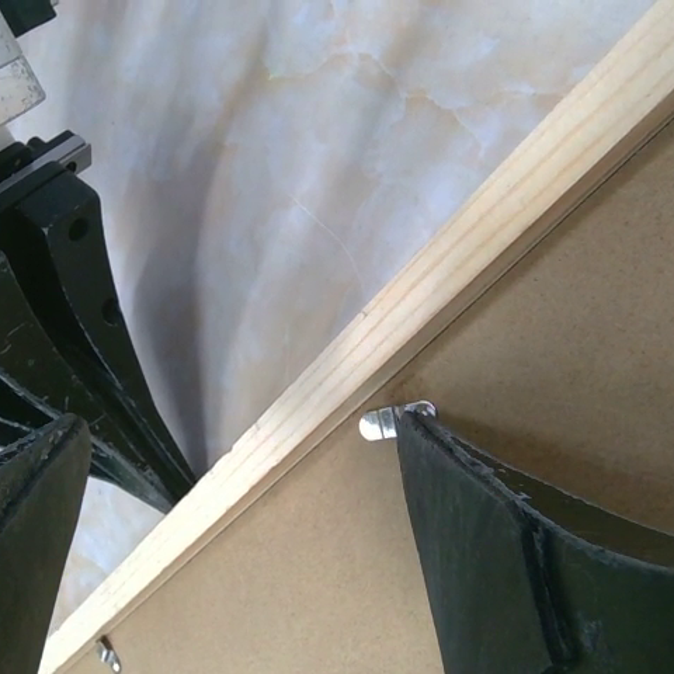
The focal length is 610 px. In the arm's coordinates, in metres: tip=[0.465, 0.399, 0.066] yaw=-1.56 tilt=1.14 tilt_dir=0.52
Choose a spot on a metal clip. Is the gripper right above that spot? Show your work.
Metal clip: at (386, 416)
Where the gripper would land: (313, 419)
Offset right in the image ~ 0.017 m
Offset up in the image ~ 0.002 m
Image right, in the arm's axes = (cos(yaw), sin(yaw)) = (cos(-1.56), sin(-1.56)) = (0.011, -1.000)
Image up, in the arm's axes = (-sin(yaw), cos(yaw)) = (1.000, 0.011)
Move = offset right * image right + offset up * image up = 0.017 * (0.011, -1.000) + 0.002 * (1.000, 0.011) = (0.002, -0.017) m
Target = tip + move = (0.465, 0.399) + (0.002, -0.017) = (0.467, 0.382) m
Distance to move = sqrt(0.002**2 + (-0.017)**2) = 0.017 m
Lined up (within 0.02 m)? 0.017 < 0.02, so yes
